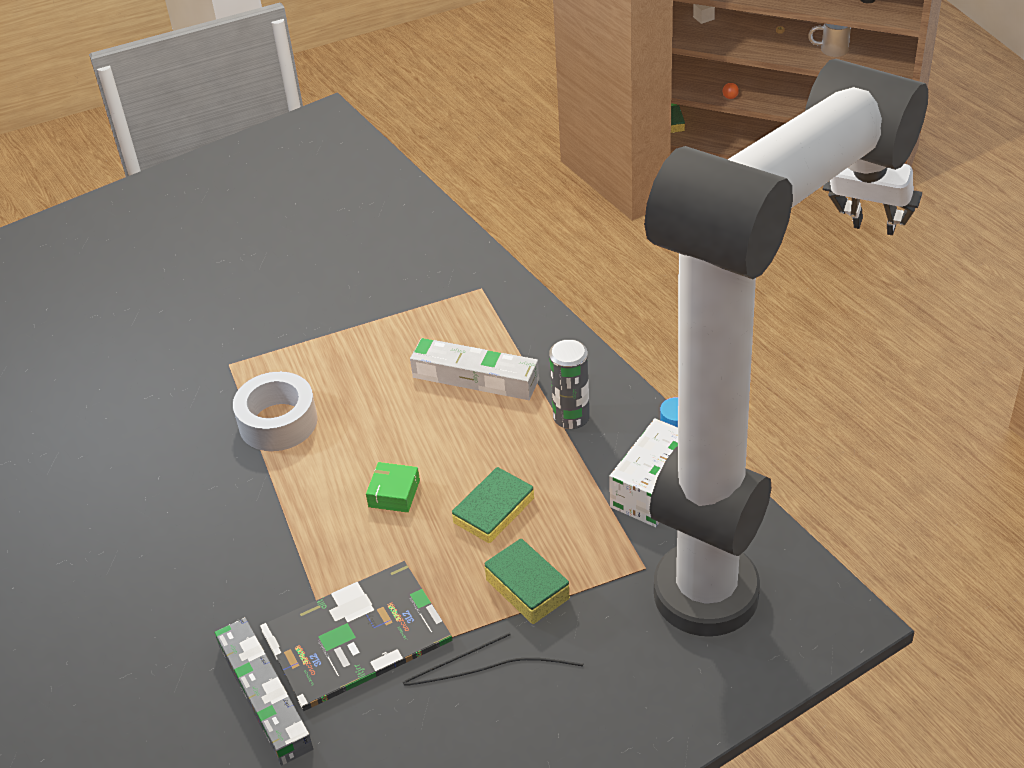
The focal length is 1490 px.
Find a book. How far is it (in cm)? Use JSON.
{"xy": [355, 635], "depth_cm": 190.2}
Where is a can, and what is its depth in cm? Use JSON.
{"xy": [569, 384], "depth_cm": 208.3}
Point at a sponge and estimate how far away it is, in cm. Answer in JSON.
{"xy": [493, 504], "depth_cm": 202.6}
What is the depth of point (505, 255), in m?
2.443
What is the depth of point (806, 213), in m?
3.932
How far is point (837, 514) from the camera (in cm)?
320.0
